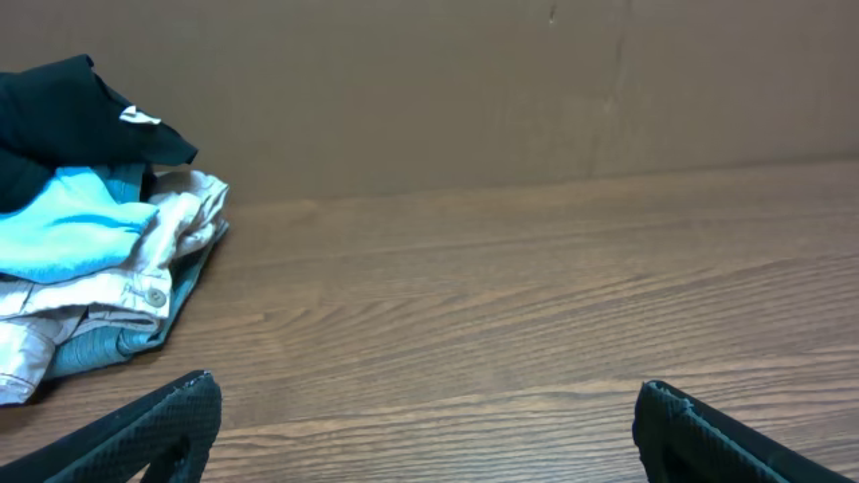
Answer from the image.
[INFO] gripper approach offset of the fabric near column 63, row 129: 0.253m
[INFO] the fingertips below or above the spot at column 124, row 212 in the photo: below
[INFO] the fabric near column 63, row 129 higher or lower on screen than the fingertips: higher
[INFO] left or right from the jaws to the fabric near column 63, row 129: left
